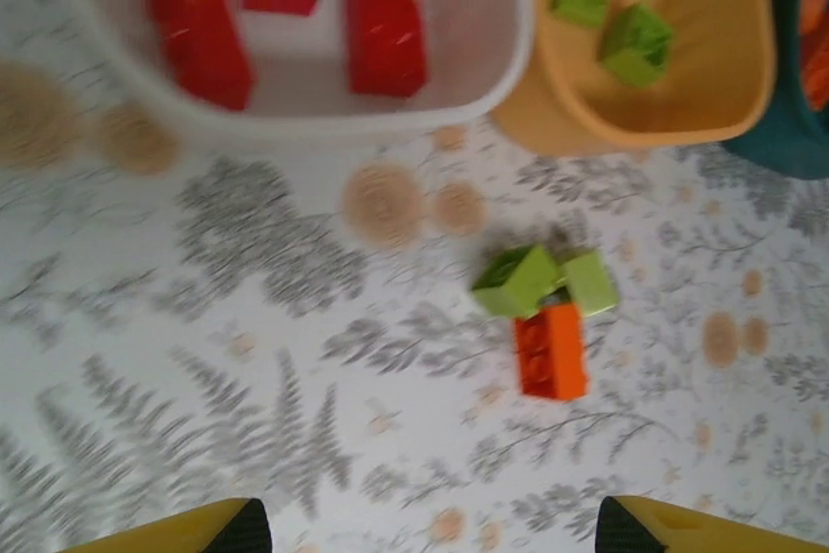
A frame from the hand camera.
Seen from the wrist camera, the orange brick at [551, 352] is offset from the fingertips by six centimetres to the right.
